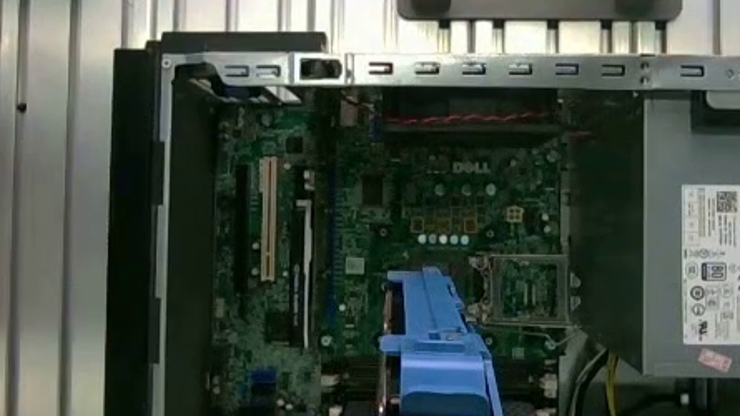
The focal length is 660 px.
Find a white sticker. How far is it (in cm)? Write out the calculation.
Pixel: (725, 218)
Edges: (726, 187), (726, 343)
Size in pixels = 343 - 187 = 156 px
Actual size ≈ 7.6 cm
Distance = focal length * actual size / size in pixels = 660 * 7.6 / 156 = 32.2 cm
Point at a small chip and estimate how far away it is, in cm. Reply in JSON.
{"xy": [353, 265], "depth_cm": 46.6}
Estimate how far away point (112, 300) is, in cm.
31.1
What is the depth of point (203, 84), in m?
0.391
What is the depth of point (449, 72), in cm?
31.2
